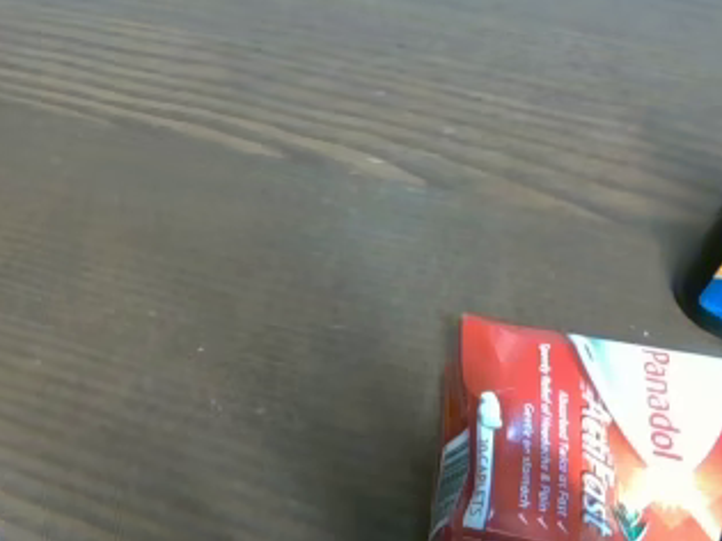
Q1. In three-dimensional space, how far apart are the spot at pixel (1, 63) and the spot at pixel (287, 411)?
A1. 23.1 cm

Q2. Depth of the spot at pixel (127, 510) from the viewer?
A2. 21.4 cm

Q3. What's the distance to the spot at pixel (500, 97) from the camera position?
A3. 35.5 cm

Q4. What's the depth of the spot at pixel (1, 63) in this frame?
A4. 34.7 cm

